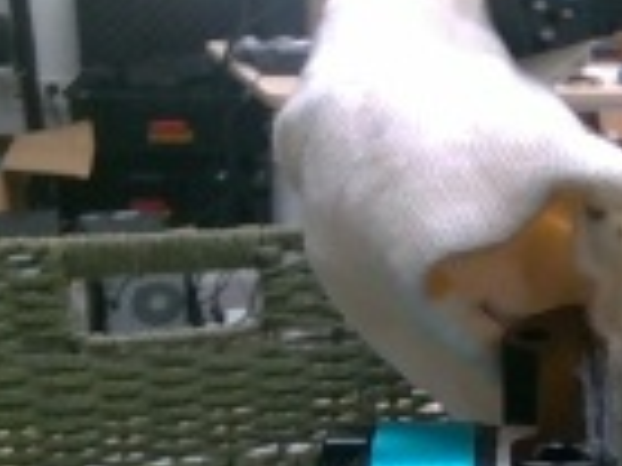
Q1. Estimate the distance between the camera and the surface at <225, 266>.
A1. Approximately 0.45 m

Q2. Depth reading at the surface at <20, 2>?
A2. Approximately 2.82 m

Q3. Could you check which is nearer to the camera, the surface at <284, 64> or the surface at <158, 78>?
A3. The surface at <284, 64>

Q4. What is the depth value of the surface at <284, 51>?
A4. Approximately 1.76 m

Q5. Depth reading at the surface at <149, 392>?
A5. Approximately 0.46 m

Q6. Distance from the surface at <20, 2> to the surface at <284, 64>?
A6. Approximately 1.32 m

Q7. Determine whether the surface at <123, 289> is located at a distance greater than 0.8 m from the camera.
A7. Yes

